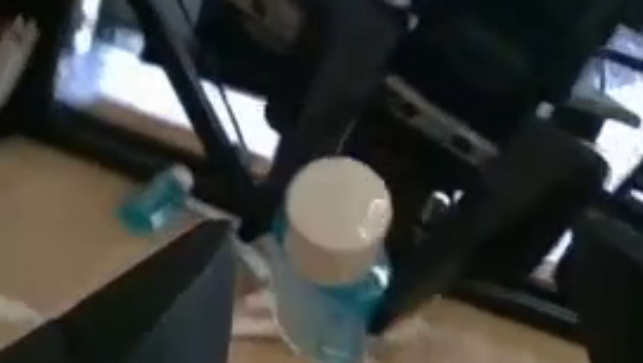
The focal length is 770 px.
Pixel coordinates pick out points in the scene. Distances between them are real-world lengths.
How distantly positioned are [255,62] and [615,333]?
192 mm

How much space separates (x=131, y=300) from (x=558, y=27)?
0.19 m

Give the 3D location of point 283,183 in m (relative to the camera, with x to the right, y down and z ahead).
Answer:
(-0.009, 0.000, 0.197)

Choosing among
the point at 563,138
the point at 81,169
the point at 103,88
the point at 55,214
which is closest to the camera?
the point at 563,138

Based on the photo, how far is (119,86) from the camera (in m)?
0.82

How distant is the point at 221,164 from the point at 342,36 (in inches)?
20.83

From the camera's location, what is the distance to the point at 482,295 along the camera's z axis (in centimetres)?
71.6

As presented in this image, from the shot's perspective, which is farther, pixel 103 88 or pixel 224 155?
pixel 103 88

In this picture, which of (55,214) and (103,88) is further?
(103,88)

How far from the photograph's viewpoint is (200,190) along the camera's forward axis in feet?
2.39

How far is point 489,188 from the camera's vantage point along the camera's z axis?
8.29 inches

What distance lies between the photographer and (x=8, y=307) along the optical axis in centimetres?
49.3

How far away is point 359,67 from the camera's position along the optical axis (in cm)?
21.9

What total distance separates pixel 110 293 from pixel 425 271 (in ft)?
0.40

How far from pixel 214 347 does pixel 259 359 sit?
0.45m

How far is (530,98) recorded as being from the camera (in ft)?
0.79

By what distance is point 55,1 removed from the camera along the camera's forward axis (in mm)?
677

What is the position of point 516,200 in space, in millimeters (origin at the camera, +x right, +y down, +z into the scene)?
(54, 5, 212)

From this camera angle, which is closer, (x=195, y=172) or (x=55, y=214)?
(x=55, y=214)

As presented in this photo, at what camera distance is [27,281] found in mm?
531

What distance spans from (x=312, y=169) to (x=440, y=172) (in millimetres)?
97

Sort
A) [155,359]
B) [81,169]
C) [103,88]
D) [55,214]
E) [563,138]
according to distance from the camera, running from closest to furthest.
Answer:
1. [155,359]
2. [563,138]
3. [55,214]
4. [81,169]
5. [103,88]

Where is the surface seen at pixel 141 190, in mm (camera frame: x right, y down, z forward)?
(-157, 7, 677)
